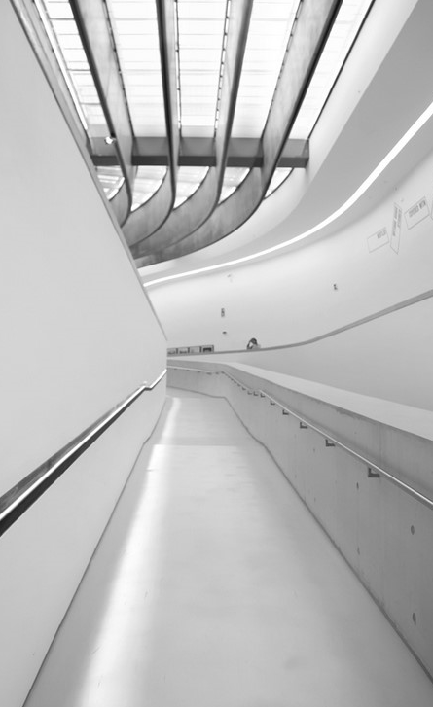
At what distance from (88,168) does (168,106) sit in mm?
3869

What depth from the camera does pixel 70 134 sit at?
310cm

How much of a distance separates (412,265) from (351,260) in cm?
316

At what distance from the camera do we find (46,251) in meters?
2.48

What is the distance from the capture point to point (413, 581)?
7.40 feet

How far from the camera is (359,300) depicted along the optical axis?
10.7 metres

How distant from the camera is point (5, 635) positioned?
6.01 feet

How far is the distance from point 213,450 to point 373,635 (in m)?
4.40

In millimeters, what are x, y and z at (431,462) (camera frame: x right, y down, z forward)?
(760, 385, 2151)

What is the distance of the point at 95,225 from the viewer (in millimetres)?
3789

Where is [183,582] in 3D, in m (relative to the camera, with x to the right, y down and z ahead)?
(-0.16, 1.11, 3.04)

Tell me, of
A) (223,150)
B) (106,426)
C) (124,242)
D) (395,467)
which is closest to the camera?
(395,467)

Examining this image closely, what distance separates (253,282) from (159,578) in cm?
1449

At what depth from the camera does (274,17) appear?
6.18m

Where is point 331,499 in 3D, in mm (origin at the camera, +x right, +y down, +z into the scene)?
(678, 859, 3624)

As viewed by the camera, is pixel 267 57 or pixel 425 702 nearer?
pixel 425 702

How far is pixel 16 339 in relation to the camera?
2.02m

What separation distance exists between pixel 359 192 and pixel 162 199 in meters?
5.05

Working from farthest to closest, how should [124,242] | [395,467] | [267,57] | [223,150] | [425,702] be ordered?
[223,150] → [267,57] → [124,242] → [395,467] → [425,702]

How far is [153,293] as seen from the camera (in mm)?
24489

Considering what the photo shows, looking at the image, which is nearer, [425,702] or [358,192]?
[425,702]

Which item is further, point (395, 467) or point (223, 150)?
point (223, 150)

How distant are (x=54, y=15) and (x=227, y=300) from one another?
13.0 metres
